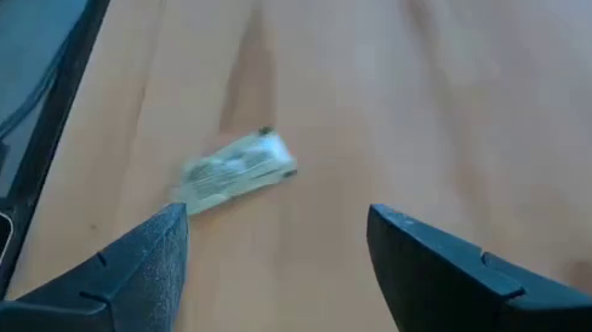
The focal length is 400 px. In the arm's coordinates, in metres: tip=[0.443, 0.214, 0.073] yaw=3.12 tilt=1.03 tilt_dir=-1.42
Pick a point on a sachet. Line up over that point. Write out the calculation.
Sachet: at (233, 171)
Where the gripper would land: (315, 299)
Offset right in the image ≈ -0.033 m
Offset up in the image ≈ 0.063 m
Image right, in the arm's axes = (cos(yaw), sin(yaw)) = (cos(3.12), sin(3.12)) = (-1.000, 0.022)
Image up, in the arm's axes = (-sin(yaw), cos(yaw)) = (-0.022, -1.000)
Move = offset right * image right + offset up * image up = -0.033 * (-1.000, 0.022) + 0.063 * (-0.022, -1.000) = (0.032, -0.064) m
New position = tip + move = (0.443, 0.214) + (0.032, -0.064) = (0.475, 0.150) m
Distance to move = sqrt(0.032^2 + (-0.064)^2) = 0.072 m
Lined up before moving (within 0.02 m)? 0.072 >= 0.02, so no
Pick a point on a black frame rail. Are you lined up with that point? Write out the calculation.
Black frame rail: at (56, 116)
Where the gripper would land: (315, 299)
Offset right in the image ≈ -0.162 m
Offset up in the image ≈ 0.130 m
Image right, in the arm's axes = (cos(yaw), sin(yaw)) = (cos(3.12), sin(3.12)) = (-1.000, 0.022)
Image up, in the arm's axes = (-sin(yaw), cos(yaw)) = (-0.022, -1.000)
Move = offset right * image right + offset up * image up = -0.162 * (-1.000, 0.022) + 0.130 * (-0.022, -1.000) = (0.159, -0.134) m
New position = tip + move = (0.443, 0.214) + (0.159, -0.134) = (0.602, 0.080) m
Distance to move = sqrt(0.159^2 + (-0.134)^2) = 0.208 m
Lined up (within 0.02 m)? 0.208 >= 0.02, so no
